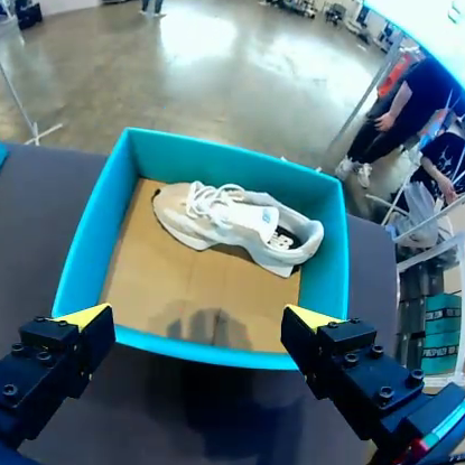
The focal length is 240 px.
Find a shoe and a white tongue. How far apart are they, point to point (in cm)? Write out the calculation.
Shoe: at (204, 216), depth ≈ 35.6 cm
White tongue: at (259, 219), depth ≈ 34.7 cm
Gap in the image plane ≈ 8.3 cm
Depth gap = 35.6 − 34.7 = 0.9 cm
Straight-line distance = √(gap in the image plane² + depth gap²) = √(8.3² + 0.9²) = 8.3 cm
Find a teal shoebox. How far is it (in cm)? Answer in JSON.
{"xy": [152, 155], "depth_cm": 39.3}
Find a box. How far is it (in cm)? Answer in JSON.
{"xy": [204, 334], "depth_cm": 36.2}
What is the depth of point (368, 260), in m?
0.46
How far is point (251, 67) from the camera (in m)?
2.12
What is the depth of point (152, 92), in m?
1.75
